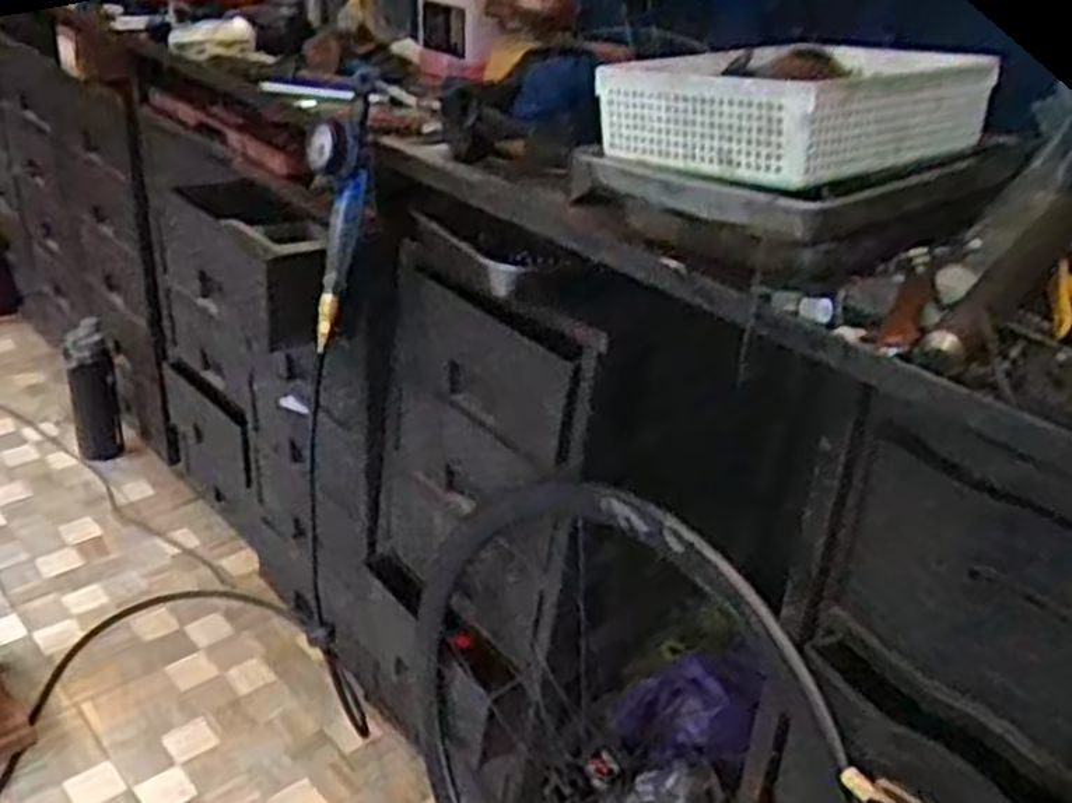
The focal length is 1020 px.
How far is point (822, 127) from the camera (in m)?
0.947
